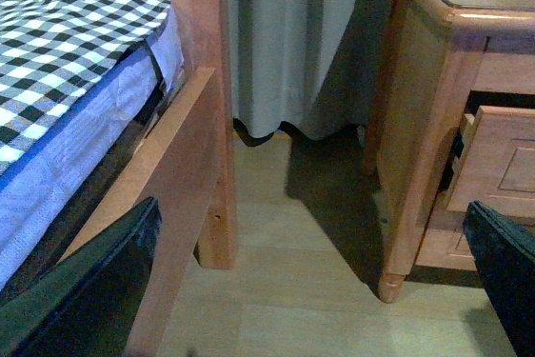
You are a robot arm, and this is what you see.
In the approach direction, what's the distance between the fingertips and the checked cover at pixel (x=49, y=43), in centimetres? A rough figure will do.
Around 19 cm forward.
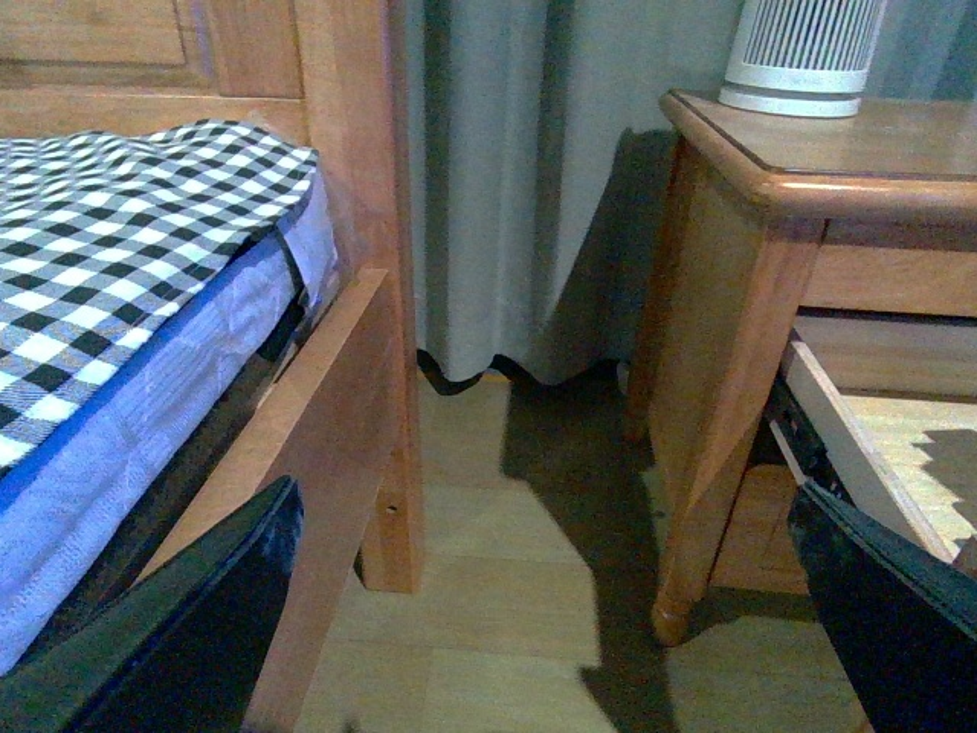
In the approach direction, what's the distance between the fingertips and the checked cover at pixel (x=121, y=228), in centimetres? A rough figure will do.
Around 19 cm forward.
